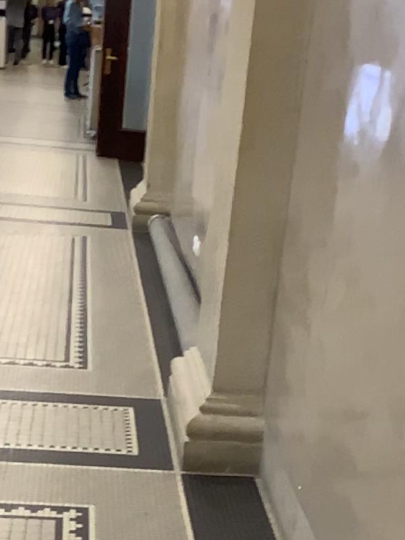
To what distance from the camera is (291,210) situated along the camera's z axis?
135 inches

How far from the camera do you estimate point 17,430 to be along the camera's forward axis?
383 cm

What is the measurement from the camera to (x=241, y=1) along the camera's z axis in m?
3.44

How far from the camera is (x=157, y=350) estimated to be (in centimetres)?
480

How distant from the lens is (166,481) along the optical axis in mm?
3553

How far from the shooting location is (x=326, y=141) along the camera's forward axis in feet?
9.87

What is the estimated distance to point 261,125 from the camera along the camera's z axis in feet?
11.5

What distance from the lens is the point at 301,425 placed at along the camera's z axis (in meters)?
3.09

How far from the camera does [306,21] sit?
3296mm
